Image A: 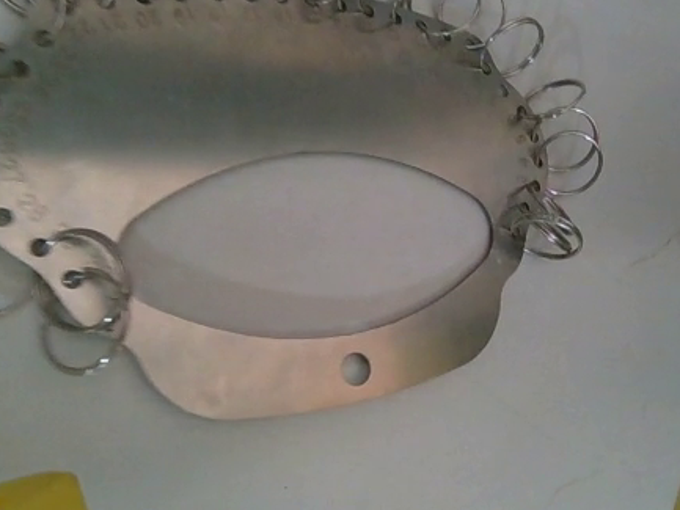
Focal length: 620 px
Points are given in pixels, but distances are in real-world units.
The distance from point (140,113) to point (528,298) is 13.1 cm.
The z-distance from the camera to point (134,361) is 14.8 cm.
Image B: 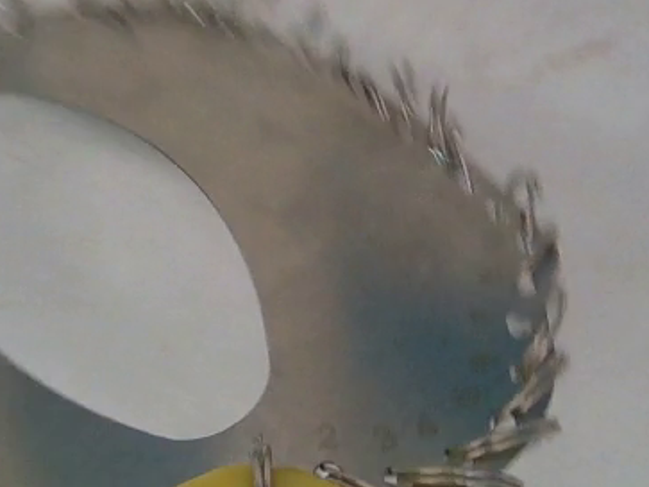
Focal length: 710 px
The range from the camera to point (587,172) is 19.0 cm.
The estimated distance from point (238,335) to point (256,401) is 1.9 cm.
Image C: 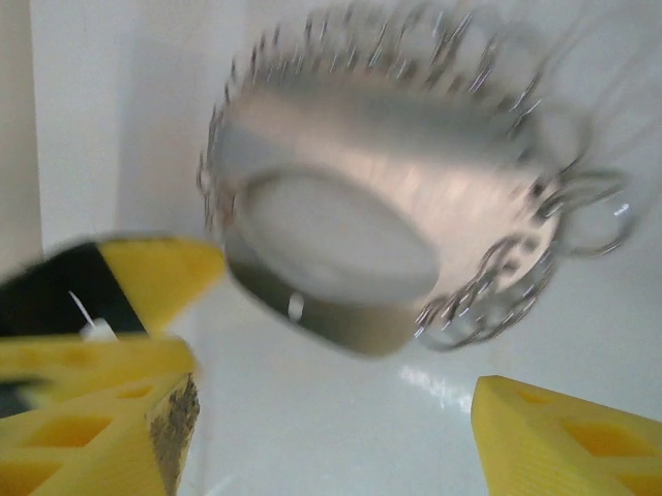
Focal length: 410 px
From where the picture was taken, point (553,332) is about 13.0 cm away.
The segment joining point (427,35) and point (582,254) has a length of 9.4 cm.
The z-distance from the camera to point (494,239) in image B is 18.9 cm.
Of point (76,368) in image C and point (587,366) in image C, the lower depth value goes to point (76,368) in image C.
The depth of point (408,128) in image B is 19.3 cm.
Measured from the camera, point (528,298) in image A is 20.3 cm away.
